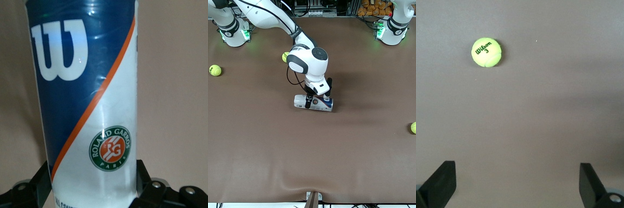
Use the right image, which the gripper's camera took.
How far does the ball at x=486, y=52 sit to either side of the jaws? Give it in centimetres. Roughly is fine.
Answer:
9cm left
camera view, up or down, to get the fingers pointed at the ball at x=486, y=52
Answer:
Up
From the fingertips, how far forward (along the gripper axis) is the ball at x=486, y=52? Give it in centimetres. Roughly is fine.
Answer:
32cm
